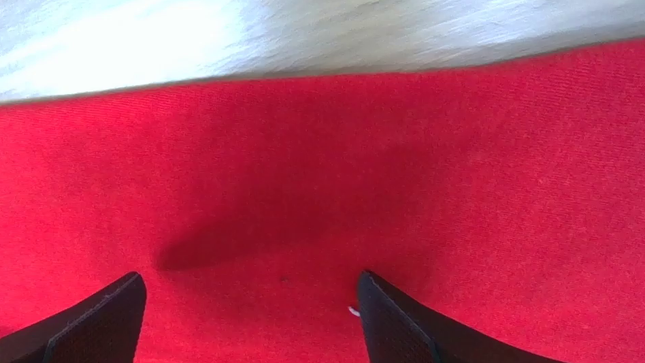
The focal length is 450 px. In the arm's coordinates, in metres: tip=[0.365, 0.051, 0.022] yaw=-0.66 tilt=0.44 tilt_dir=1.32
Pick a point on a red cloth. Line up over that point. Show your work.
Red cloth: pixel (492, 182)
Going straight down, the gripper lands at: (253, 278)
Gap right in the picture ~ 0.070 m
Gap up in the picture ~ 0.039 m
Picture right, in the arm's axes = (cos(yaw), sin(yaw)) = (cos(-0.66), sin(-0.66)) = (0.790, -0.613)
Picture up, in the arm's axes = (-sin(yaw), cos(yaw)) = (0.613, 0.790)
Move = gap right * picture right + gap up * picture up = 0.070 * (0.790, -0.613) + 0.039 * (0.613, 0.790) = (0.079, -0.012) m
New position = tip + move = (0.365, 0.051) + (0.079, -0.012) = (0.444, 0.039) m
Length of the move = sqrt(0.079**2 + (-0.012)**2) = 0.080 m
Lined up before the move (within 0.02 m)? 0.080 >= 0.02, so no
